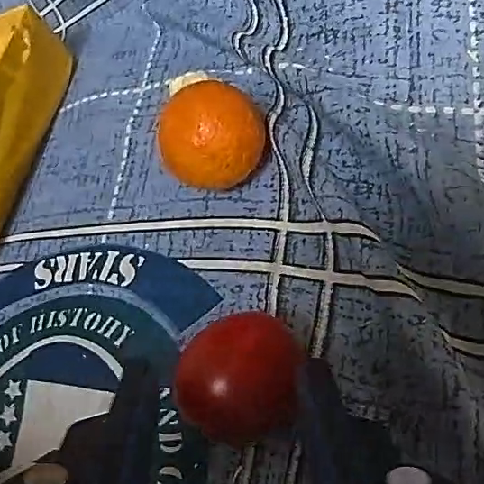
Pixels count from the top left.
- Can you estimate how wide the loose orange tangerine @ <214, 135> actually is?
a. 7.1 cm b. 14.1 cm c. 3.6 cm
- c.
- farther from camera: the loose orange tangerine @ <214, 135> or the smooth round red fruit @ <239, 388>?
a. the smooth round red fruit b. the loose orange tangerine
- b.
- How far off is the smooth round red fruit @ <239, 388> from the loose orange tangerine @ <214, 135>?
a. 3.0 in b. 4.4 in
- a.
